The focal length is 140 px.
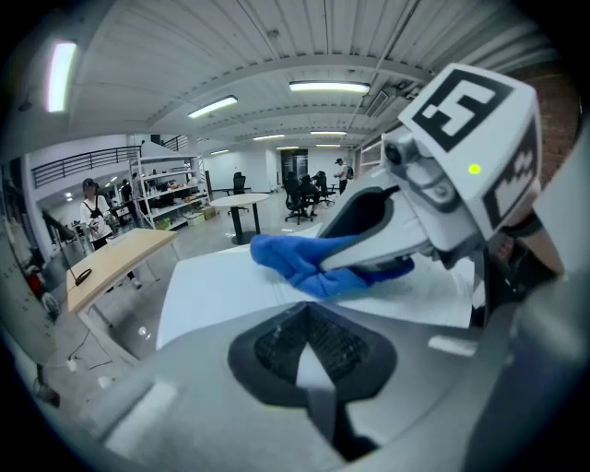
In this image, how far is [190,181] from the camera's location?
10.254 ft

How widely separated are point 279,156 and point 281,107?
2400mm

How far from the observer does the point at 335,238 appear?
148 millimetres

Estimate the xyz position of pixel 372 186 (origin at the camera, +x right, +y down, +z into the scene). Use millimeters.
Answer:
(67, -43, 115)

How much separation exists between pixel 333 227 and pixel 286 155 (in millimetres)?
5900

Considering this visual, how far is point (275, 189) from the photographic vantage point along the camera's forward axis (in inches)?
224.47

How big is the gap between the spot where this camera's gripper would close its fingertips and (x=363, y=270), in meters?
0.06

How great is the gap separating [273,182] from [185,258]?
181.34 inches

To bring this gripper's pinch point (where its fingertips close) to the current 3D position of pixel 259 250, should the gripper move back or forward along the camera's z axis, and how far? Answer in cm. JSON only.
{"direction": "forward", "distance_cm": 2.8}

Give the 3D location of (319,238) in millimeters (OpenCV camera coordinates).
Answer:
(21, 5, 149)

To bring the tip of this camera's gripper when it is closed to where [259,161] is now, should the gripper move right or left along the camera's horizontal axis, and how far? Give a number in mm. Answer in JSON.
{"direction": "left", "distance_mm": 1676}

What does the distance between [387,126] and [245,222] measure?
4709 millimetres

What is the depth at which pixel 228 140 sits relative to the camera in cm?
475.5

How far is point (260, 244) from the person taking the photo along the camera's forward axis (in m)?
0.14

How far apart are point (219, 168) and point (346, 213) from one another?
7045 mm

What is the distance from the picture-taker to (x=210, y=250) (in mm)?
2095

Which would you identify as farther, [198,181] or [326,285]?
[198,181]

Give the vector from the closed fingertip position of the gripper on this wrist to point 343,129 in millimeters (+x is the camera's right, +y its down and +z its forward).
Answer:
(1568, -3863, 4102)

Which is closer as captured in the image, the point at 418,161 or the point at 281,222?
the point at 418,161

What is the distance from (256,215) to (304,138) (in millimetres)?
4288

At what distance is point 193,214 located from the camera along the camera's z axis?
129.13 inches

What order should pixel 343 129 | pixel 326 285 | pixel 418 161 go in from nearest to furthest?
pixel 418 161 < pixel 326 285 < pixel 343 129

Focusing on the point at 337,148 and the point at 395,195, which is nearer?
the point at 395,195

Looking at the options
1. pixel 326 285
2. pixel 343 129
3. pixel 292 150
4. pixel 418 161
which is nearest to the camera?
pixel 418 161

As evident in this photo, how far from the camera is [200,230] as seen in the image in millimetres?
2864

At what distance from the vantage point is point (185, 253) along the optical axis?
1948 millimetres

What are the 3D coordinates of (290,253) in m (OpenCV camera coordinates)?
(-0.009, 0.020, 0.135)
